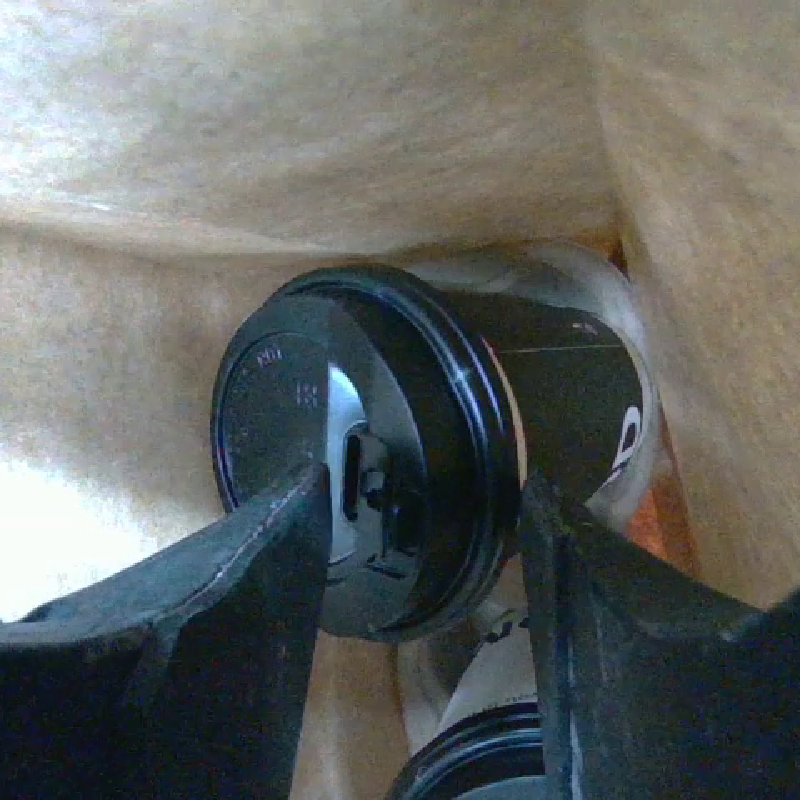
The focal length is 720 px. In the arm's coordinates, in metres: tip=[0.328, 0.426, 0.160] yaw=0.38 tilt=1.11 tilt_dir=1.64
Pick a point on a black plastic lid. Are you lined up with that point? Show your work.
Black plastic lid: pixel (359, 387)
Spot straight below the gripper: (424, 482)
Offset right in the image ≈ -0.014 m
Offset up in the image ≈ 0.019 m
Image right, in the arm's axes = (cos(yaw), sin(yaw)) = (cos(0.38), sin(0.38)) = (0.929, 0.371)
Image up, in the arm's axes = (-sin(yaw), cos(yaw)) = (-0.371, 0.929)
Move = offset right * image right + offset up * image up = -0.014 * (0.929, 0.371) + 0.019 * (-0.371, 0.929) = (-0.020, 0.012) m
Target = tip + move = (0.328, 0.426) + (-0.020, 0.012) = (0.308, 0.438) m
Distance to move = sqrt((-0.020)^2 + 0.012^2) = 0.023 m
Lined up (within 0.02 m)? 0.023 >= 0.02, so no
